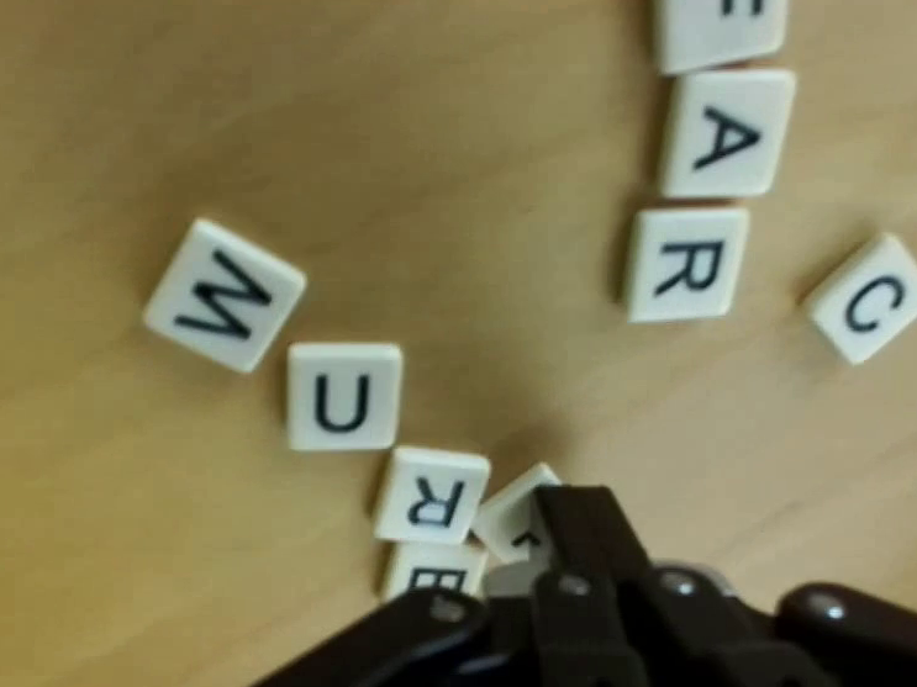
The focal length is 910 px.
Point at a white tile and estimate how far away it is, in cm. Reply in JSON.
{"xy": [231, 289], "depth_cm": 13.4}
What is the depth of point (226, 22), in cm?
11.9
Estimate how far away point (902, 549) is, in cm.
20.5
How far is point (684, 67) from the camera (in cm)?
13.0
